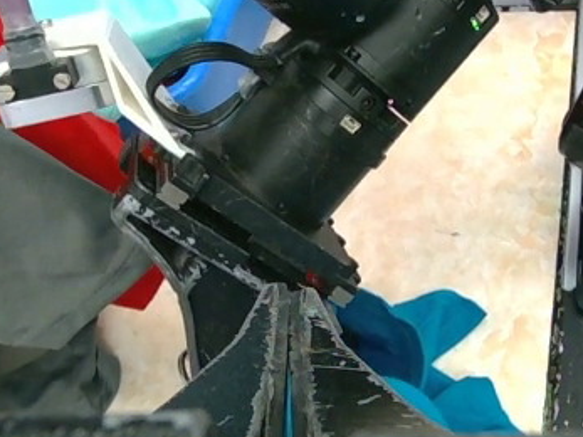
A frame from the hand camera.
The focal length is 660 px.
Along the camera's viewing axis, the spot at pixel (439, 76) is 9.1 inches out.
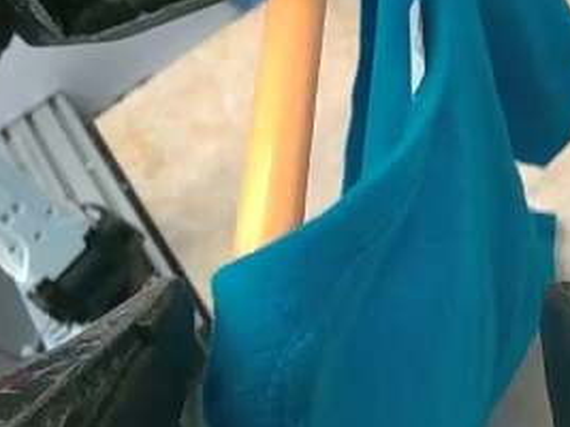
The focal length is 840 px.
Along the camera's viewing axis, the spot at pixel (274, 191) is 5.8 inches out.
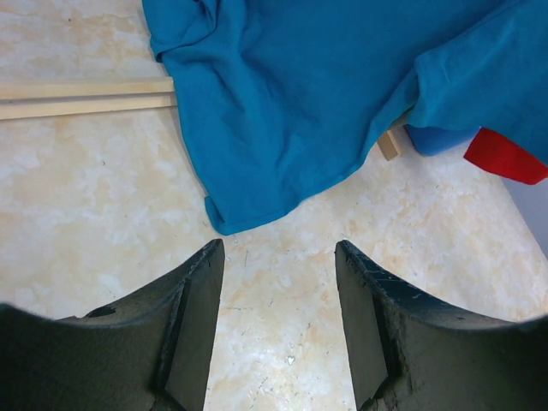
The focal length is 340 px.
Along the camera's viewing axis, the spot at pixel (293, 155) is 17.3 inches out.
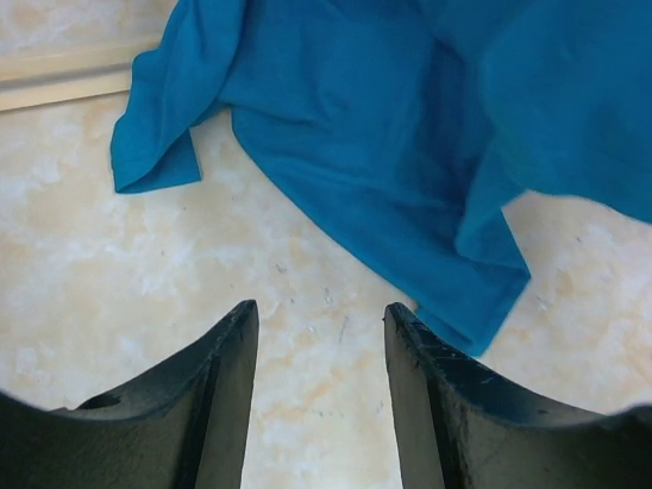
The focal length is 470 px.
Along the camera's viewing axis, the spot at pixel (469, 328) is 12.5 inches out.
